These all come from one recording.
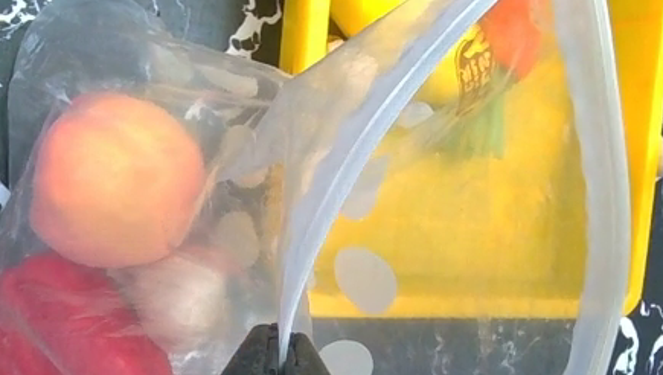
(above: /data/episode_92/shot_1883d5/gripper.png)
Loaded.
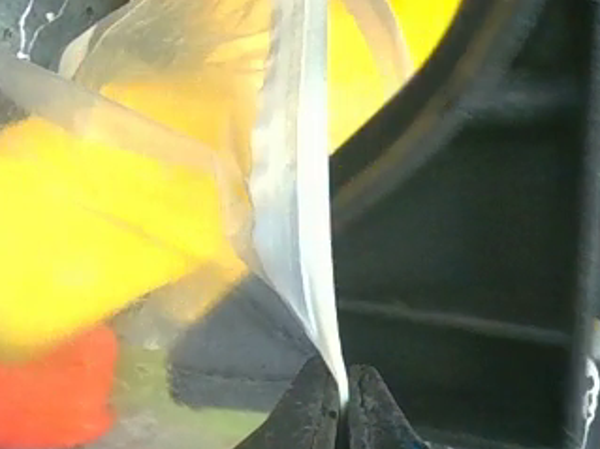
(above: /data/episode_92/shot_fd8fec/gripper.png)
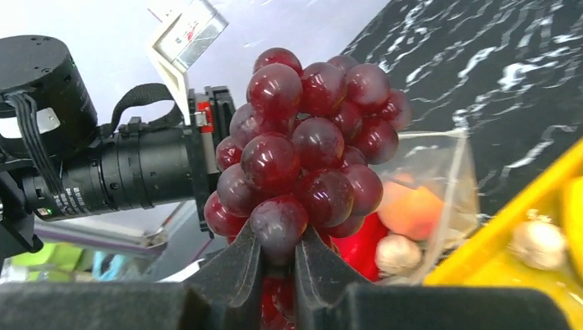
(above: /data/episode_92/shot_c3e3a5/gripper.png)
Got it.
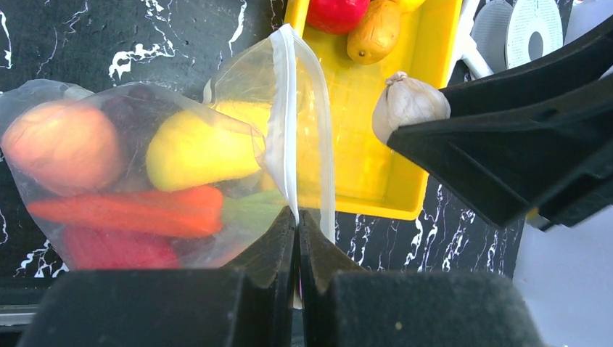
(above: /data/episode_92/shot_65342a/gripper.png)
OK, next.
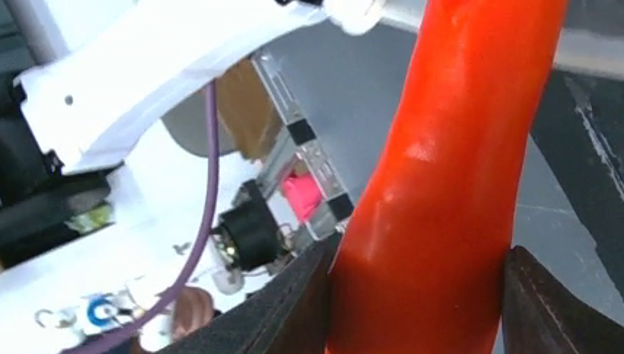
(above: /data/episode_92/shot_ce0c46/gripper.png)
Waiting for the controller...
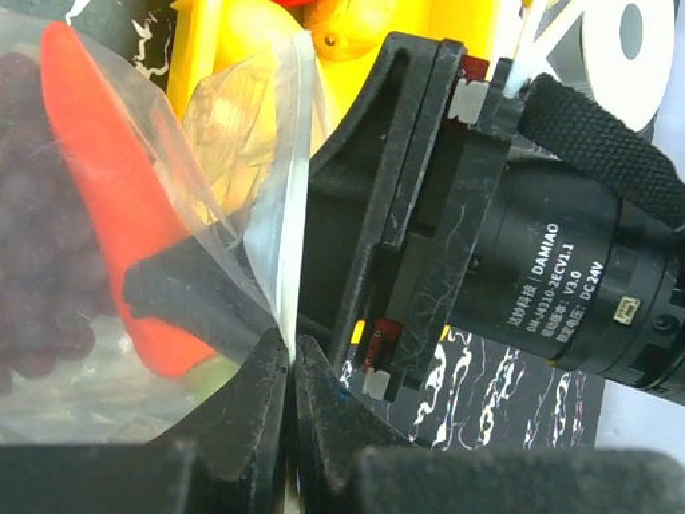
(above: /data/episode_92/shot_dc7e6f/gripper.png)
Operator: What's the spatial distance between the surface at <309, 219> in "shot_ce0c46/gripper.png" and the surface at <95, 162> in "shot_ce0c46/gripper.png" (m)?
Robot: 0.514
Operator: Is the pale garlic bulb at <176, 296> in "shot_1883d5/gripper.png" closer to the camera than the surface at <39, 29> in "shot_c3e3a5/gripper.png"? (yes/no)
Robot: Yes
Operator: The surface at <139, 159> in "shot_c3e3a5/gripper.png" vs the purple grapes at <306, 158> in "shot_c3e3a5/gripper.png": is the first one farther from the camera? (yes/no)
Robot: Yes
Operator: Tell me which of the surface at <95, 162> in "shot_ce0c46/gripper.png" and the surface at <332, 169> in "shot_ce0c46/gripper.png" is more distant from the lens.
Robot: surface at <332, 169> in "shot_ce0c46/gripper.png"
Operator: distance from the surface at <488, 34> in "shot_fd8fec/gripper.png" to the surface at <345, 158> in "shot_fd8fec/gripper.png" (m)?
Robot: 0.036
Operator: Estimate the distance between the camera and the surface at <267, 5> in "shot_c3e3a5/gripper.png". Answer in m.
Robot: 0.565
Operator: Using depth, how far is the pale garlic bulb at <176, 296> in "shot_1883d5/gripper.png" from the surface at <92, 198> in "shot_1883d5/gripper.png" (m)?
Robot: 0.053
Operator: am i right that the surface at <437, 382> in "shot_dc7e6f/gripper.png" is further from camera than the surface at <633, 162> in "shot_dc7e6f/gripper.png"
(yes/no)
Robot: Yes
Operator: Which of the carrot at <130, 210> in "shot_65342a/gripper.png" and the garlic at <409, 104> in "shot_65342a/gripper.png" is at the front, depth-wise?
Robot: garlic
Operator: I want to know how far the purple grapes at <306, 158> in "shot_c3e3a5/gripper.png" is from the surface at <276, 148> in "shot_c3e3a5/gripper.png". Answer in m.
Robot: 0.017
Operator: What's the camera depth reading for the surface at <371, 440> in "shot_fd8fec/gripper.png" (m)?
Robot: 0.099
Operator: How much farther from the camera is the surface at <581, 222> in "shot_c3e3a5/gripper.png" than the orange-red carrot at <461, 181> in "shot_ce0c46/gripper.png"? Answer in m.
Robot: 0.189
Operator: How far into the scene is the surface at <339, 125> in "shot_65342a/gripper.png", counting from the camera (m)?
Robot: 0.427
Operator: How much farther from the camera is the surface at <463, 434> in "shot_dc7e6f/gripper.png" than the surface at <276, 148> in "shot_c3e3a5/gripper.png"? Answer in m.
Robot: 0.485
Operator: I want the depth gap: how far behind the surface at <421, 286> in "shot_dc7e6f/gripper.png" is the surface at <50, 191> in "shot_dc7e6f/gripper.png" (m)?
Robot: 0.118
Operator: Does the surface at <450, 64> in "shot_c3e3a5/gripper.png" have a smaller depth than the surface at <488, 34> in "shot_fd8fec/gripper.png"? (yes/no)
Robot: No
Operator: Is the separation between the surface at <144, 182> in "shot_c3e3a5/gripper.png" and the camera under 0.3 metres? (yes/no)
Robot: Yes
